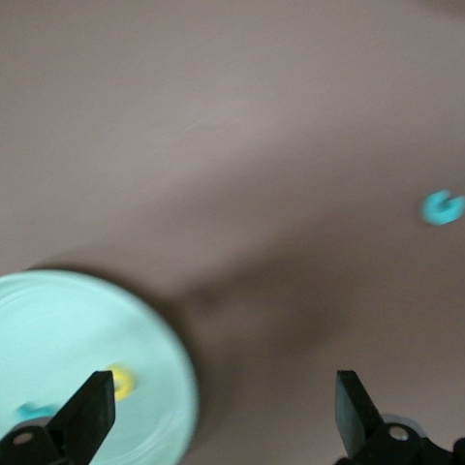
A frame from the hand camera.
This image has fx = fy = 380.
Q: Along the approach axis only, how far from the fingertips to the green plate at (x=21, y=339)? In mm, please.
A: 112 mm.
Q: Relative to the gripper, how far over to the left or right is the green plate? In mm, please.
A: Left: 160 mm.
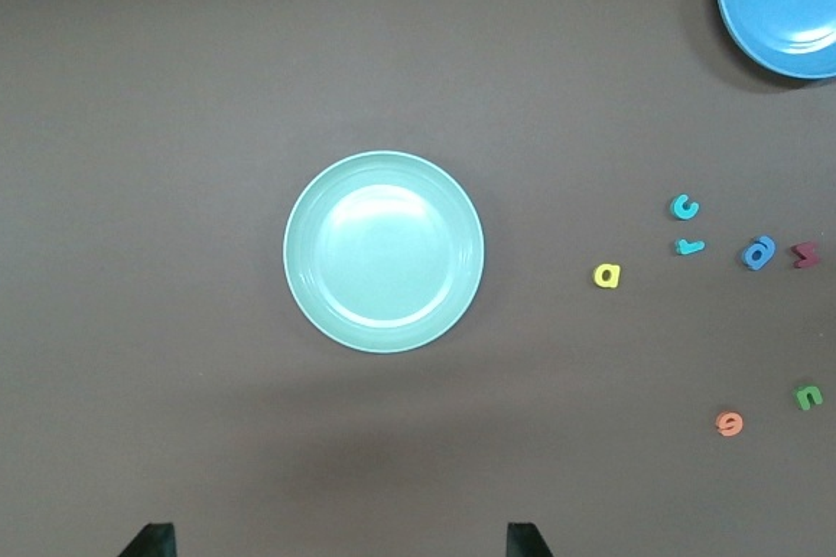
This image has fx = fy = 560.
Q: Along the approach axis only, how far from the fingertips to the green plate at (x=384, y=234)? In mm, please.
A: 415 mm.
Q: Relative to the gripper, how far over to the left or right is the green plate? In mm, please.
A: Right: 16 mm.
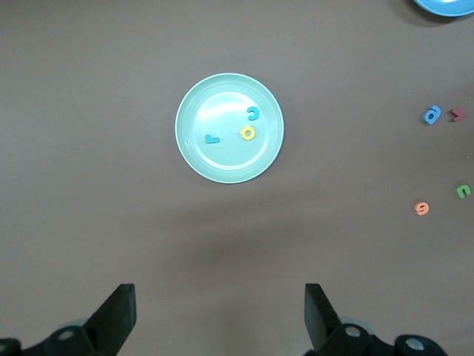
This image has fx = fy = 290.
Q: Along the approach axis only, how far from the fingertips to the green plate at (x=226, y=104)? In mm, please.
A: 385 mm.
